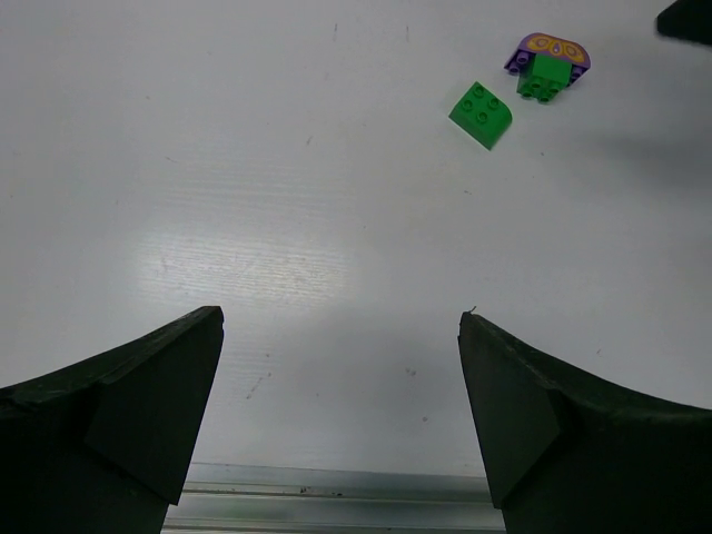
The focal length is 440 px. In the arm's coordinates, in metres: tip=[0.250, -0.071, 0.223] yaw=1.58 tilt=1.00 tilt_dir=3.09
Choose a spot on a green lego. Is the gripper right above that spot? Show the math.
Green lego: pixel (481, 114)
Going straight down, the gripper lands at: (326, 321)
Offset right in the image: about 0.126 m
Offset up in the image: about 0.173 m
Image right, in the arm's axes = (cos(yaw), sin(yaw)) = (cos(1.58), sin(1.58)) = (-0.009, 1.000)
Image up, in the arm's axes = (-sin(yaw), cos(yaw)) = (-1.000, -0.009)
Move = offset right * image right + offset up * image up = 0.126 * (-0.009, 1.000) + 0.173 * (-1.000, -0.009) = (-0.174, 0.124) m
Target = tip + move = (0.250, -0.071) + (-0.174, 0.124) = (0.076, 0.053) m
Length of the move = sqrt((-0.174)^2 + 0.124^2) = 0.214 m
Lined up (within 0.02 m)? 0.214 >= 0.02, so no
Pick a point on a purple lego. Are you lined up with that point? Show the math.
Purple lego: pixel (537, 43)
Going straight down, the gripper lands at: (326, 321)
Offset right in the image: about 0.170 m
Offset up in the image: about 0.229 m
Image right, in the arm's axes = (cos(yaw), sin(yaw)) = (cos(1.58), sin(1.58)) = (-0.009, 1.000)
Image up, in the arm's axes = (-sin(yaw), cos(yaw)) = (-1.000, -0.009)
Move = offset right * image right + offset up * image up = 0.170 * (-0.009, 1.000) + 0.229 * (-1.000, -0.009) = (-0.231, 0.168) m
Target = tip + move = (0.250, -0.071) + (-0.231, 0.168) = (0.019, 0.097) m
Length of the move = sqrt((-0.231)^2 + 0.168^2) = 0.286 m
Lined up (within 0.02 m)? 0.286 >= 0.02, so no
